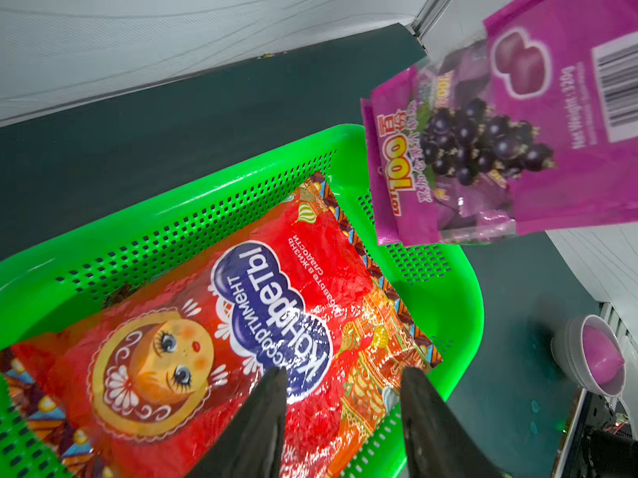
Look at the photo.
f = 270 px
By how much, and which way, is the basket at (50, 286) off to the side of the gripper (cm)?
About 18.6 cm to the left.
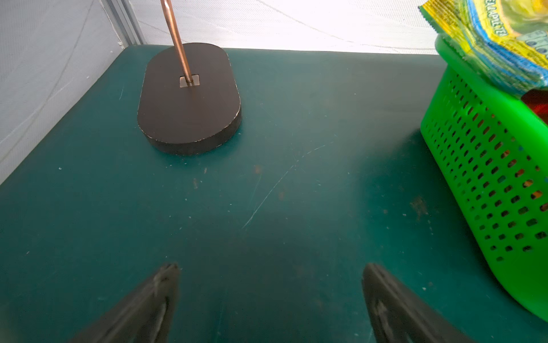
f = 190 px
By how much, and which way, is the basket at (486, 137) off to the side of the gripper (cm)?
About 16.5 cm to the right.
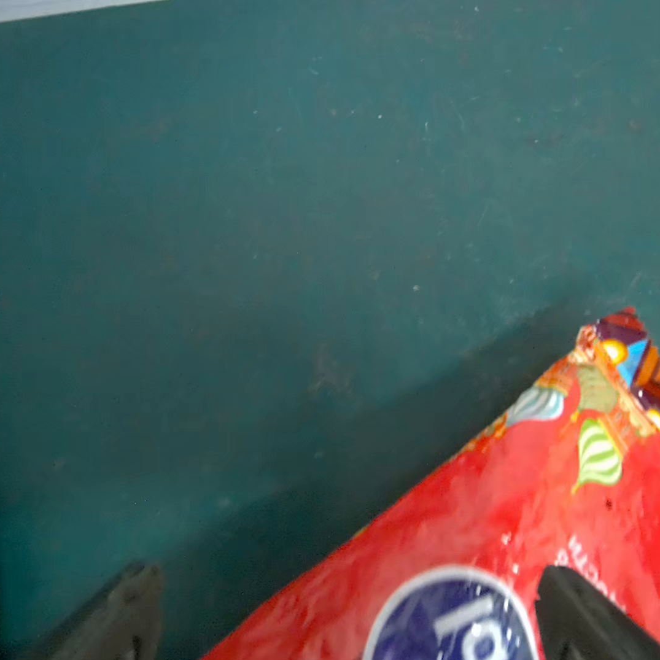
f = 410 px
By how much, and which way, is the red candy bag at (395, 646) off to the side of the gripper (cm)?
About 1.1 cm to the right.
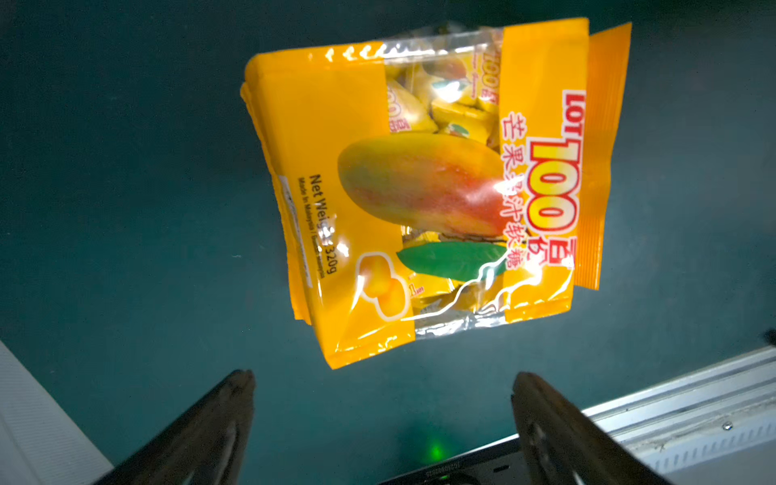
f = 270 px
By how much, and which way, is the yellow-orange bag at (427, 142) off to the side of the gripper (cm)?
About 1.8 cm to the right.
